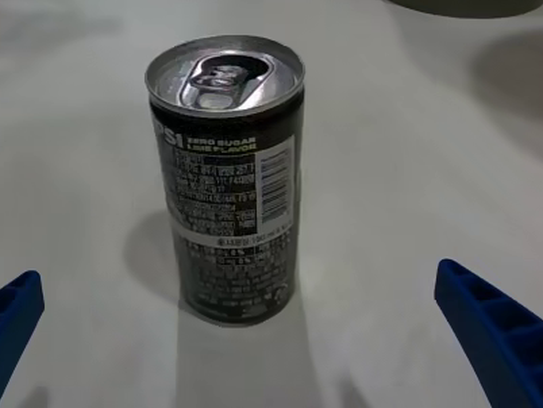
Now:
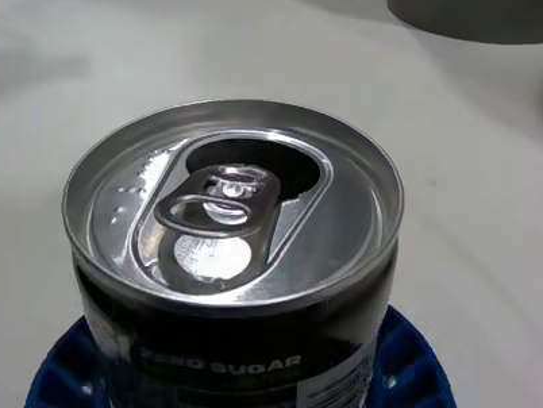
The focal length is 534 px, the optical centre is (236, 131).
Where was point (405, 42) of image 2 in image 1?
[381, 14]
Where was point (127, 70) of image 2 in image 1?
[152, 31]
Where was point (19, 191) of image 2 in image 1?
[69, 112]
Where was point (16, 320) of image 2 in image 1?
[68, 187]
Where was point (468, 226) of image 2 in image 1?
[384, 147]
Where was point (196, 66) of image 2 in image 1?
[206, 29]
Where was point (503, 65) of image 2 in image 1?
[454, 35]
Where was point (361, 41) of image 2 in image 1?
[344, 12]
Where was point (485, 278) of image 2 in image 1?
[385, 178]
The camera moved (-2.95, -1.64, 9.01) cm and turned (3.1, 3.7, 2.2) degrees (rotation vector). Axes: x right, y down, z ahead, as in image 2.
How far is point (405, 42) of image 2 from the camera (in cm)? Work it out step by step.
In image 1: (381, 14)
Lens distortion: small
With the camera's turn undone = (381, 14) rotated by (-3.1, -3.7, -2.2) degrees = (339, 41)
Shift in x = 339 − 405 = -66 px
Pixels from centre = 339 − 236 = 103 px
Depth = (focal length × move right − pixels from centre × move ahead) / shift = (534 × (-2.95) − 103 × 9.01) / (-66) = (-1575.3 − 928.03) / (-66) = -2503.33 / (-66) = 37.9 cm
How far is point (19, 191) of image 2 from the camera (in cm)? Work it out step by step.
In image 1: (69, 112)
Lens distortion: small
With the camera's turn undone = (69, 112) rotated by (-3.1, -3.7, -2.2) degrees = (30, 148)
Shift in y = 148 − 191 = -43 px
Pixels from centre = 148 − 131 = 17 px
Depth = (focal length × move down − pixels from centre × move ahead) / shift = (534 × (-1.64) − 17 × 9.01) / (-43) = (-875.76 − 153.17) / (-43) = -1028.93 / (-43) = 23.9 cm
